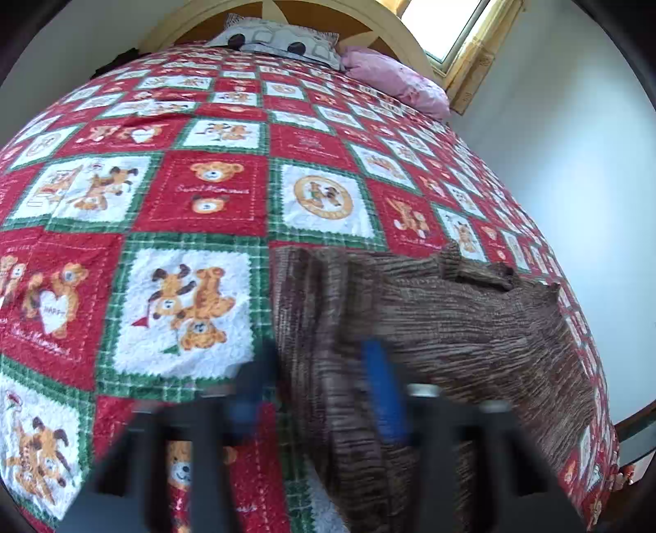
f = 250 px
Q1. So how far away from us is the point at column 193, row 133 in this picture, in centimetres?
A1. 19.5 cm or so.

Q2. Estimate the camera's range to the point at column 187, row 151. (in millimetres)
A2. 176 mm from the camera.

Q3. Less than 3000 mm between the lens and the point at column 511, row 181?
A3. Yes.

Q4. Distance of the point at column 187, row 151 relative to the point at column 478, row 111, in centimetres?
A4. Just about 212.8 cm.

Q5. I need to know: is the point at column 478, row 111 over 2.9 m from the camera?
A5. No.

